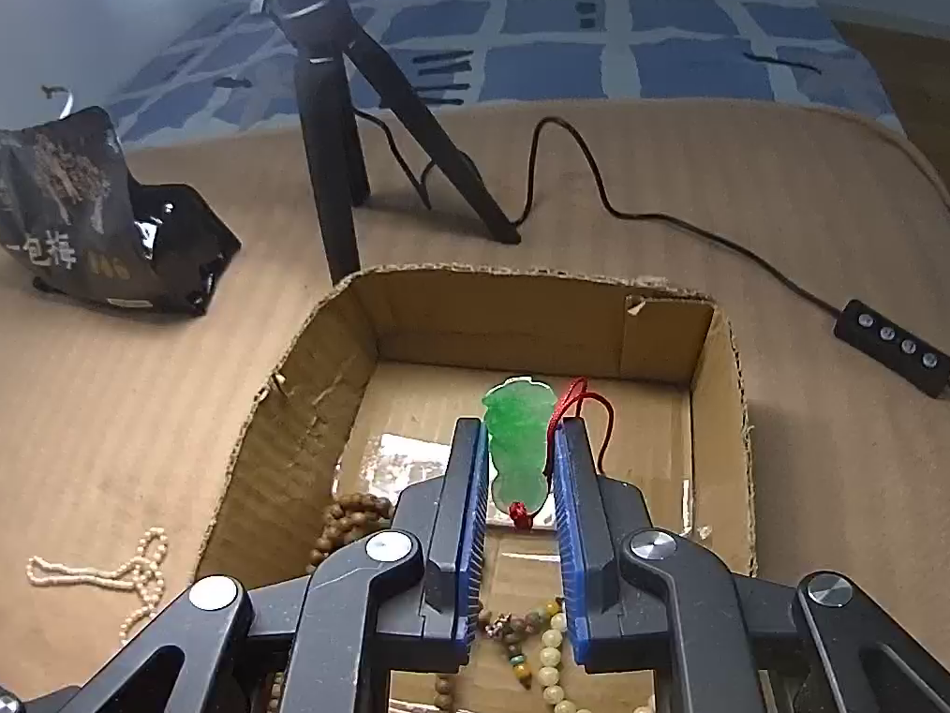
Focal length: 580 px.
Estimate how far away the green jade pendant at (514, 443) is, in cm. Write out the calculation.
Physical span ≈ 3.0 cm
Opposite edges: (508, 512), (521, 377)
Apparent span = √((521 − 508)² + (512 − 377)²) = 136 px
Distance = focal length × physical span / apparent span = 580 × 3.0 / 136 = 12.8 cm
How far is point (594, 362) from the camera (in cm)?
25.7
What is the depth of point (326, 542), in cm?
21.6
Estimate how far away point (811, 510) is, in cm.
21.0
